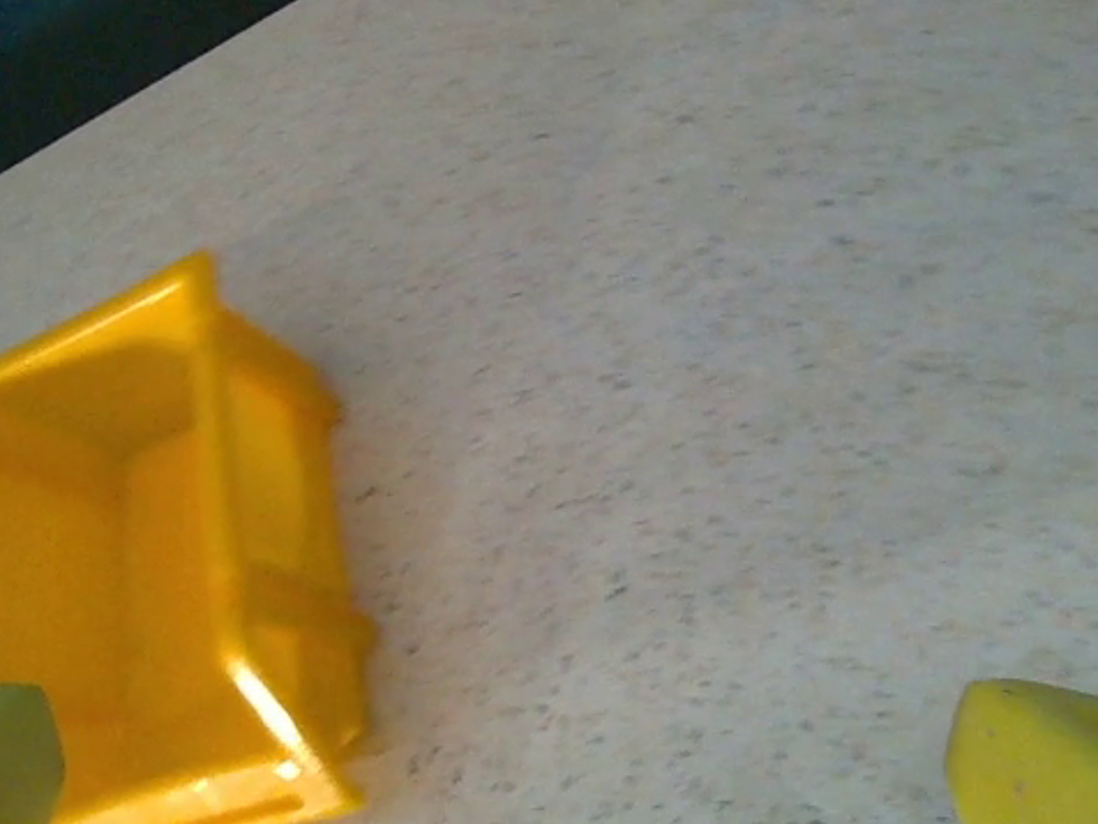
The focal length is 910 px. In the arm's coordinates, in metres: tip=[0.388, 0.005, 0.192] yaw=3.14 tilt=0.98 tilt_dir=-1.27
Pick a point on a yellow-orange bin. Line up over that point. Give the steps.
Yellow-orange bin: at (128, 571)
Spot straight below the gripper: (778, 790)
Error right in the picture ≈ -0.243 m
Error up in the picture ≈ 0.088 m
Picture right, in the arm's axes = (cos(yaw), sin(yaw)) = (cos(3.14), sin(3.14)) = (-1.000, 0.002)
Picture up, in the arm's axes = (-sin(yaw), cos(yaw)) = (-0.002, -1.000)
Move = error right × picture right + error up × picture up = -0.243 × (-1.000, 0.002) + 0.088 × (-0.002, -1.000) = (0.243, -0.088) m
Goal = tip + move = (0.388, 0.005) + (0.243, -0.088) = (0.631, -0.083) m
Distance to move = √(0.243² + (-0.088)²) = 0.258 m
Lined up already (within 0.02 m)? 0.258 ≥ 0.02, so no
